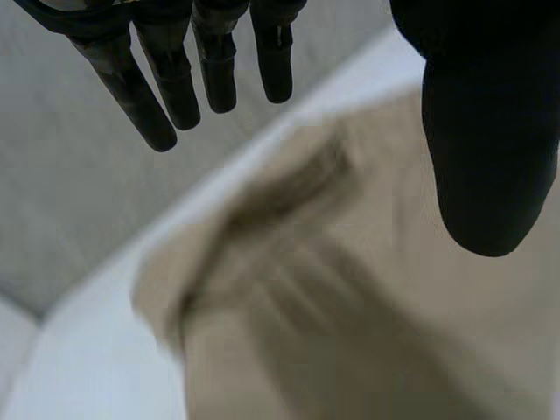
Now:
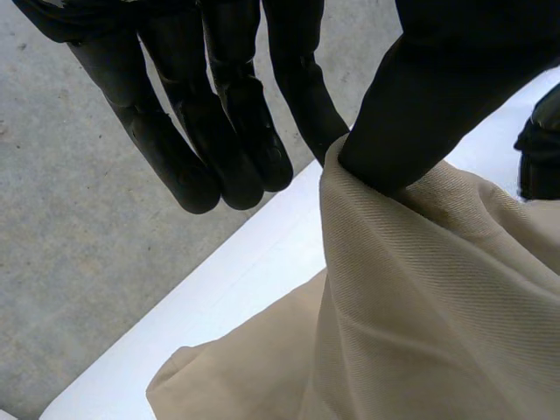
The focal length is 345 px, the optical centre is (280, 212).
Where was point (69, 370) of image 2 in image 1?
[75, 283]
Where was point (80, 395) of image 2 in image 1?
[82, 304]
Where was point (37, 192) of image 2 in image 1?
[32, 102]
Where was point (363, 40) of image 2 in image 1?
out of view
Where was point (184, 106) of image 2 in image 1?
moved
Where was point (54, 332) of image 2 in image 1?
[59, 245]
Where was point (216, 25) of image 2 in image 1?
moved
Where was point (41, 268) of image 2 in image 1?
[42, 181]
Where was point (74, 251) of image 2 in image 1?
[74, 167]
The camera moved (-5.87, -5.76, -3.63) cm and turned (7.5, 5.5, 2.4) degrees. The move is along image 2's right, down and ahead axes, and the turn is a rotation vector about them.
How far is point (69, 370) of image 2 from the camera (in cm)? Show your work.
Same point in image 1: (75, 283)
Lens distortion: small
With the camera's turn undone = (75, 283) rotated by (-7.5, -5.5, -2.4) degrees = (22, 349)
Parallax in x = 22 - 69 = -47 px
Pixels from centre = 22 - 280 = -258 px
Depth = (focal length * move right - pixels from centre * move ahead) / parallax = (345 * (-5.87) - (-258) * (-3.63)) / (-47) = (-2025.15 - 936.54) / (-47) = -2961.69 / (-47) = 63.0 cm
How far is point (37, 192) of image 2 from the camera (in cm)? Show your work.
Same point in image 1: (32, 102)
Lens distortion: small
With the camera's turn undone = (32, 102) rotated by (-7.5, -5.5, -2.4) degrees = (-17, 155)
Parallax in x = -17 - 37 = -54 px
Pixels from centre = -17 - 280 = -297 px
Depth = (focal length * move right - pixels from centre * move ahead) / parallax = (345 * (-5.87) - (-297) * (-3.63)) / (-54) = (-2025.15 - 1078.11) / (-54) = -3103.26 / (-54) = 57.5 cm
